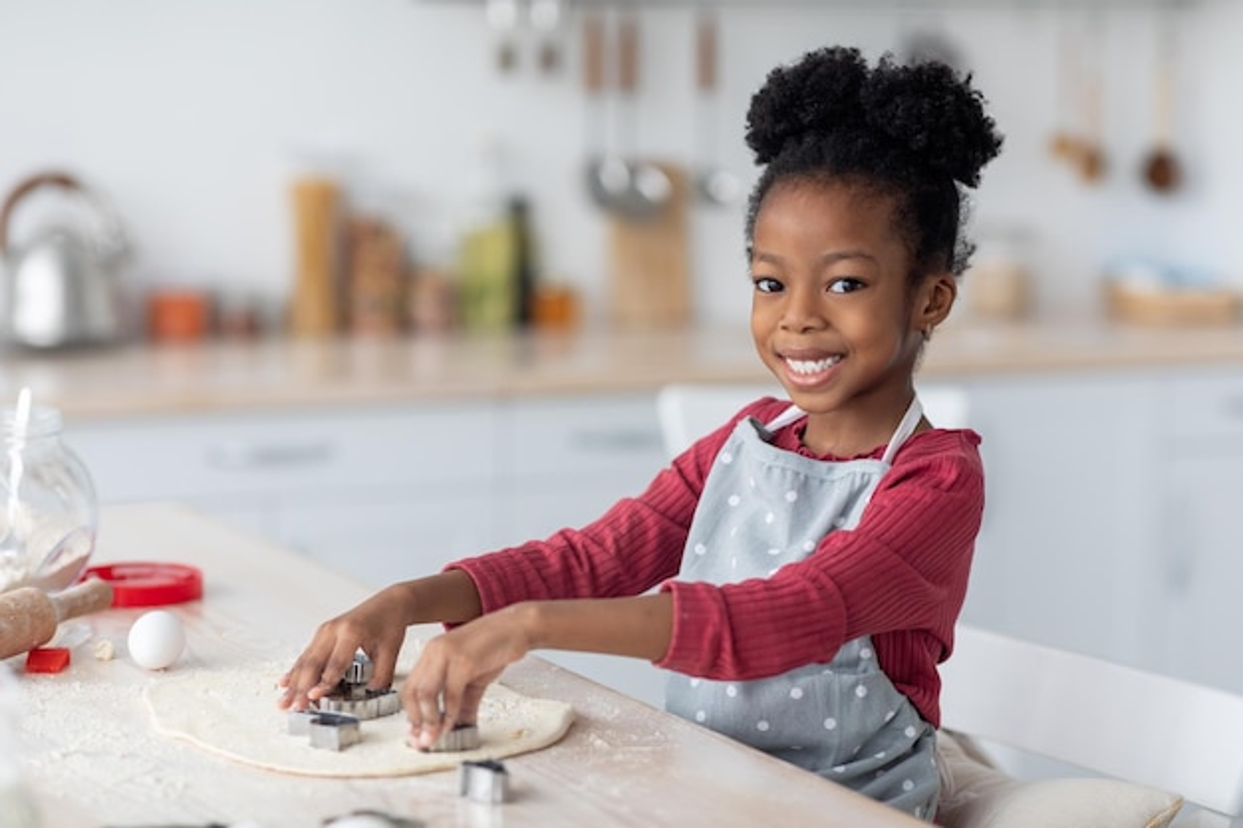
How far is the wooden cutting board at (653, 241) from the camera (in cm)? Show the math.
Edges: (653, 162), (660, 327)
True size: about 32.3 cm
Apparent size = sqrt((660 - 653)^2 + (327 - 162)^2) = 165 px
Focal length: about 1940 px
Depth = focal length * true size / apparent size = 1940 * 32.3 / 165 = 379.8 cm
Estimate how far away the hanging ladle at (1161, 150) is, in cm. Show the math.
Edges: (1161, 11), (1161, 194)
True size: about 39.2 cm
Apparent size = 194 - 11 = 183 px
Depth = focal length * true size / apparent size = 1940 * 39.2 / 183 = 415.6 cm
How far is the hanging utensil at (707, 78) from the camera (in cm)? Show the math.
Edges: (696, 13), (720, 205)
True size: about 38.0 cm
Apparent size = sqrt((720 - 696)^2 + (205 - 13)^2) = 193 px
Depth = focal length * true size / apparent size = 1940 * 38.0 / 193 = 382.0 cm
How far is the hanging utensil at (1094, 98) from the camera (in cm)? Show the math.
Edges: (1094, 12), (1093, 183)
True size: about 36.0 cm
Apparent size = sqrt((1094 - 1093)^2 + (183 - 12)^2) = 171 px
Depth = focal length * true size / apparent size = 1940 * 36.0 / 171 = 408.4 cm
